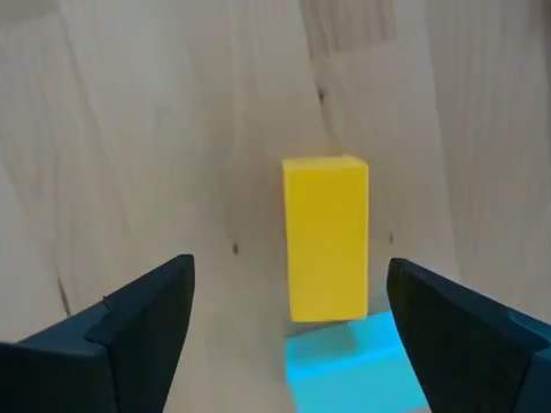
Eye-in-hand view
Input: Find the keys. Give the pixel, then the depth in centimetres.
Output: I can't find the keys in this picture.
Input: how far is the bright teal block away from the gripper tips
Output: 7.6 cm, roughly.
